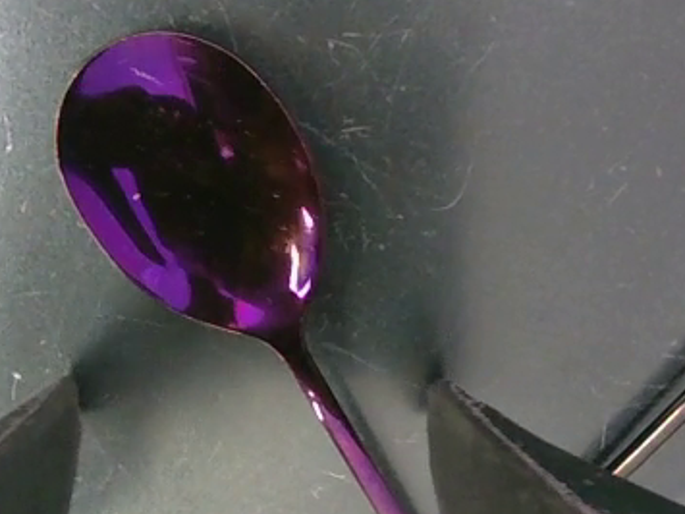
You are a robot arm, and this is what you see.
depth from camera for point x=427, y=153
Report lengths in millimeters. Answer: 138 mm
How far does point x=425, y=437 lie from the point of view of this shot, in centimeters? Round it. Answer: 16 cm
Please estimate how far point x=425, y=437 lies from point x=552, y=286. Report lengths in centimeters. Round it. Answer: 4 cm
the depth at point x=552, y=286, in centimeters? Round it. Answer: 15 cm
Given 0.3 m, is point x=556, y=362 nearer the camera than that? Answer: Yes
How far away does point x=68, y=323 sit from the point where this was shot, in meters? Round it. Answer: 0.14 m
